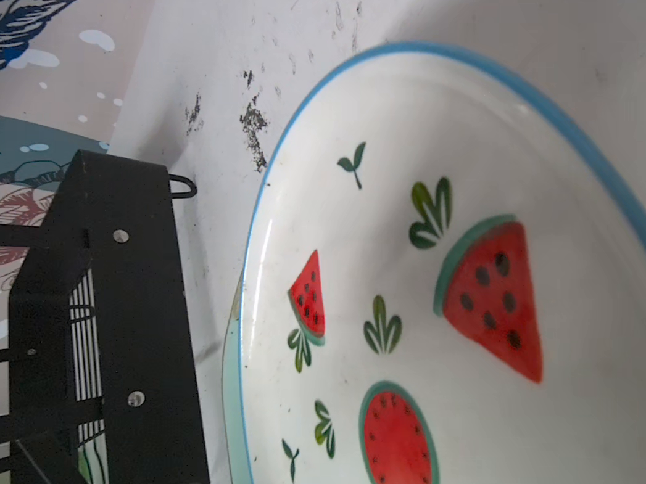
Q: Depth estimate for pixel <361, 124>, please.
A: 16 cm or so.
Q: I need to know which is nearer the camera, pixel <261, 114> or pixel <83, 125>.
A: Going with pixel <261, 114>.
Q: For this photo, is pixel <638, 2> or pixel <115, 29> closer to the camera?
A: Looks like pixel <638, 2>.
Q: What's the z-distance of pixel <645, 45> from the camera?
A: It's about 11 cm away.
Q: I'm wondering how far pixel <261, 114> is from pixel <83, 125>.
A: The distance is about 35 cm.
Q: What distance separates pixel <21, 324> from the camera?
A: Pixel <21, 324> sits about 49 cm away.
